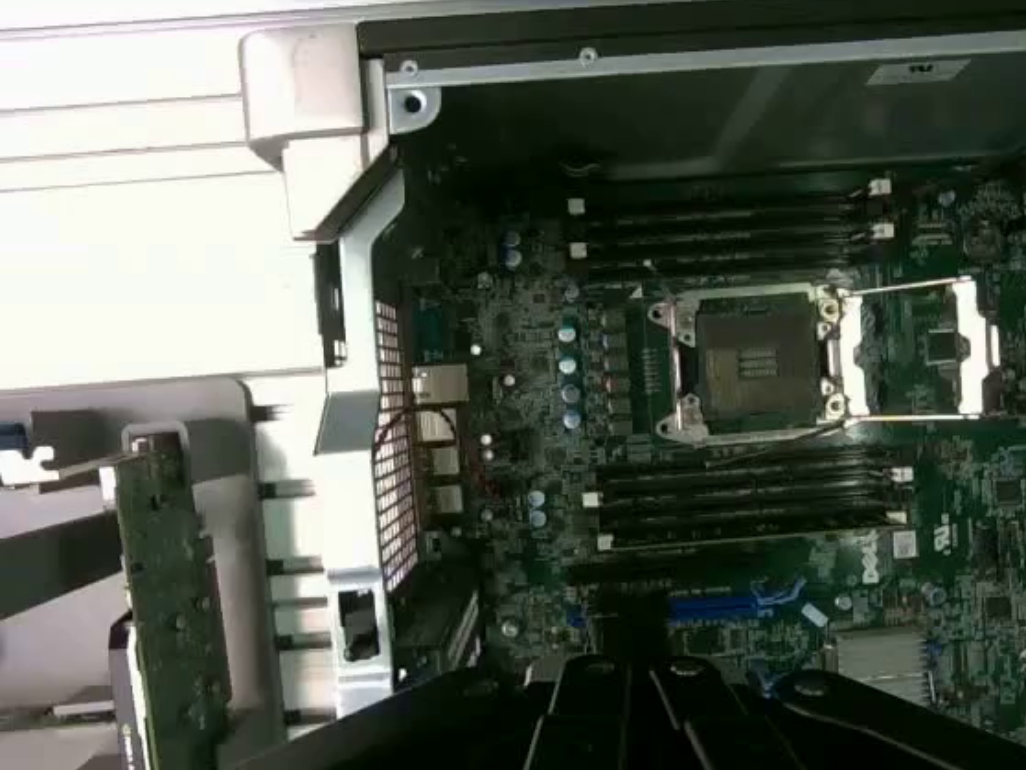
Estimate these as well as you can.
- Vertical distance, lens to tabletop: 36.7cm
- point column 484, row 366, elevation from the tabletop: 1.6cm
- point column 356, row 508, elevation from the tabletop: 16.6cm
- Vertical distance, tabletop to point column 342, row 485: 16.6cm
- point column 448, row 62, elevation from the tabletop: 16.4cm
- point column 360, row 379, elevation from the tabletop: 15.0cm
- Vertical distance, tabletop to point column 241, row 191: 0.0cm
